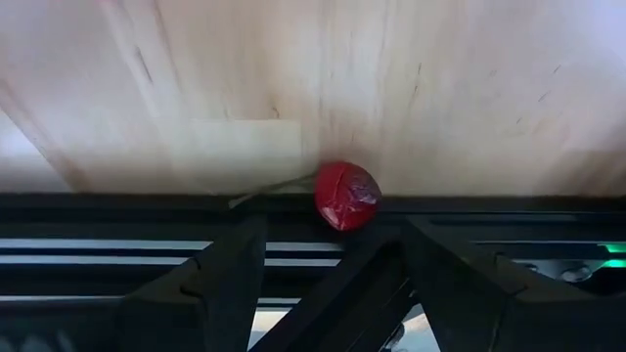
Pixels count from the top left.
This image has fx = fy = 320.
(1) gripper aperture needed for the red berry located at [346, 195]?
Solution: 2.1 cm.
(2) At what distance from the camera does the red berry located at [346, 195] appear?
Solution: 10.3 cm.
